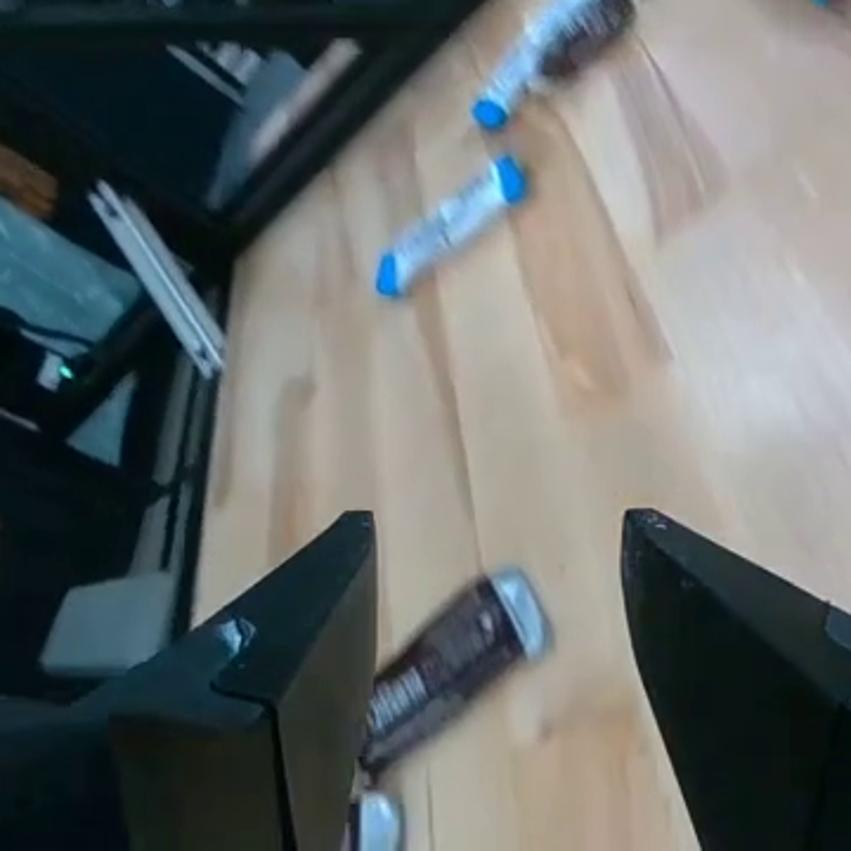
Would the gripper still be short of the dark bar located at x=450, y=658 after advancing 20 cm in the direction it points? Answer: Nope.
